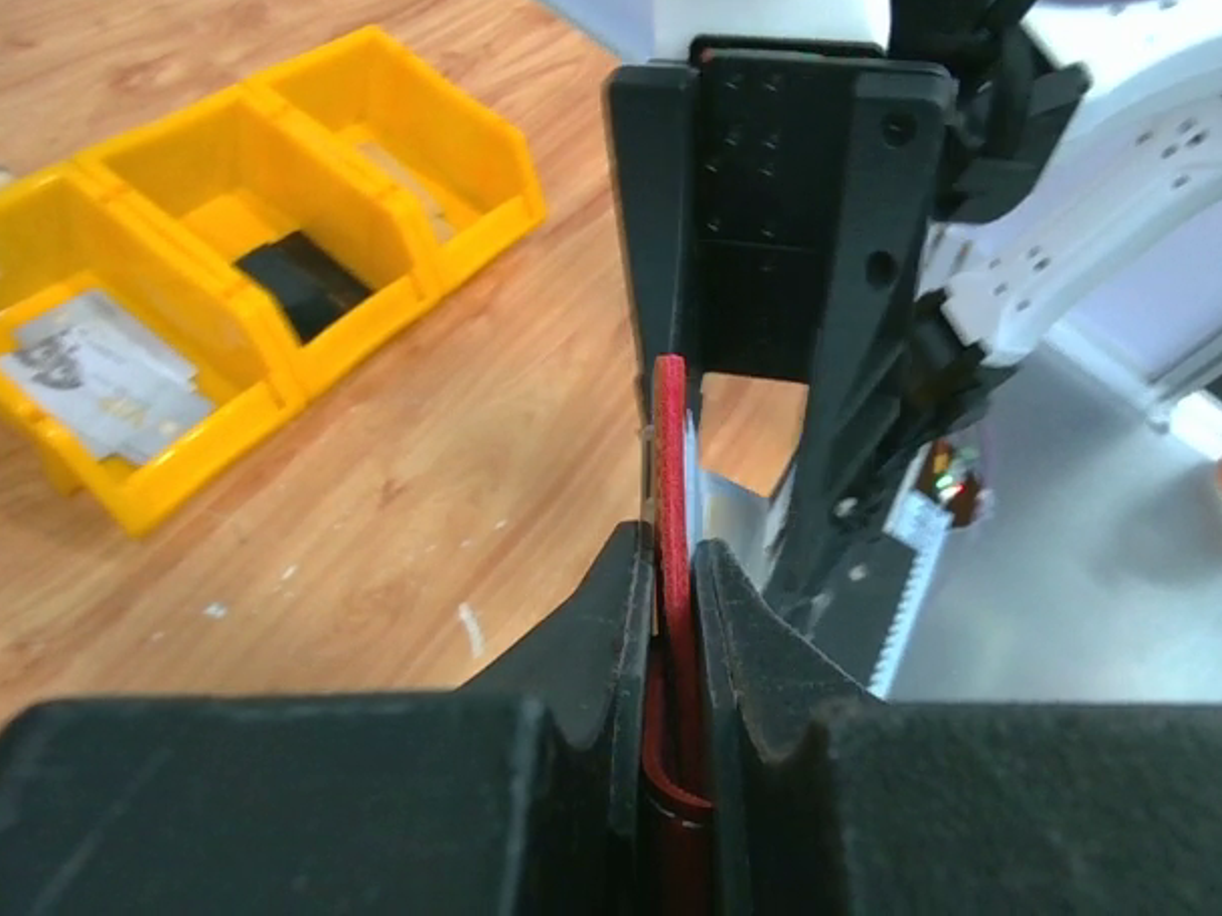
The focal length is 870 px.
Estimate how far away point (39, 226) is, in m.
0.480
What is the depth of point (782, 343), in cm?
26.6
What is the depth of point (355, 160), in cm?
55.3
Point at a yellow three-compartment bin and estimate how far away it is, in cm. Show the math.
Position in the image: (347, 151)
Endpoints: (125, 133), (327, 390)
Size in the image = sqrt((327 - 125)^2 + (390 - 133)^2) = 327 px
Real size ≈ 18.8 cm
Depth = focal length * real size / size in the image = 870 * 18.8 / 327 = 50.0 cm
